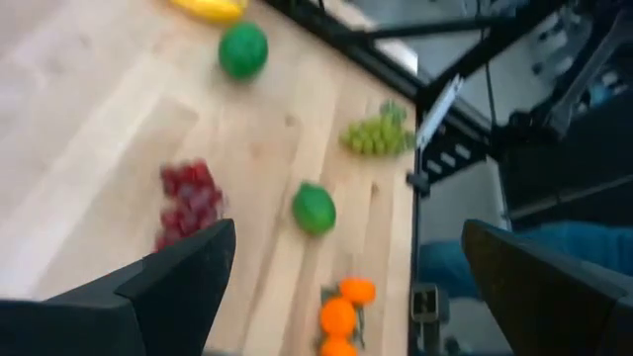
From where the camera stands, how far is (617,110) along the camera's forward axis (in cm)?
185.0

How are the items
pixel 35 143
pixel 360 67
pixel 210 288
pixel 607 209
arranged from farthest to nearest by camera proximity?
pixel 607 209
pixel 360 67
pixel 35 143
pixel 210 288

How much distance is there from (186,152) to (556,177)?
2.35 meters

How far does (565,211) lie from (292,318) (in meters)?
2.15

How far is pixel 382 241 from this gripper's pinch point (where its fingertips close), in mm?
394

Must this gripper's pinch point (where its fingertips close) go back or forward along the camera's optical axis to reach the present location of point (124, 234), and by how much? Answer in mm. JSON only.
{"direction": "forward", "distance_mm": 204}

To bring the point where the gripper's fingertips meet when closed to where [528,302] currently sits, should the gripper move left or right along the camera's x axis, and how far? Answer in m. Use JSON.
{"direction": "right", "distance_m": 0.041}

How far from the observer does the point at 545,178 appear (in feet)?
6.86

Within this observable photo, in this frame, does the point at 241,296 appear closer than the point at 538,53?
Yes

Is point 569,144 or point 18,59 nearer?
point 18,59

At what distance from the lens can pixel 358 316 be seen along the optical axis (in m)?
0.39

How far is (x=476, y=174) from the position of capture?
88.09 inches

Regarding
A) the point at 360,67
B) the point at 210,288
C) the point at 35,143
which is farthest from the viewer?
the point at 360,67

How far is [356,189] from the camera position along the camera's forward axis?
503 millimetres

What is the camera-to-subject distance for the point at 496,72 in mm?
3296

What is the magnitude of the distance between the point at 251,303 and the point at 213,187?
0.439ft

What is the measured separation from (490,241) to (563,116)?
733 millimetres

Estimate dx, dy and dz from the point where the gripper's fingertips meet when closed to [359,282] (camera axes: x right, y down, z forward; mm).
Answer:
(38, 101, 271)

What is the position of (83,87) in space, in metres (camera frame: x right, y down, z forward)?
(-0.259, -0.103, 0.349)

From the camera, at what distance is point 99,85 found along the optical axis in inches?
14.10

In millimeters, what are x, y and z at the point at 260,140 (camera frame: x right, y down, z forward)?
(-81, -56, 444)

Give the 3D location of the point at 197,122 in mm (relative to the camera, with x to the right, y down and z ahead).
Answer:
(-154, -75, 405)

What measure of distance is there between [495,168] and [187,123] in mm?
2511

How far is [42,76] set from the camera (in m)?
0.33

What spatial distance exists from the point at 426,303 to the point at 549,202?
2039 millimetres

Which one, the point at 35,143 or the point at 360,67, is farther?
the point at 360,67

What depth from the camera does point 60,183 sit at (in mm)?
303
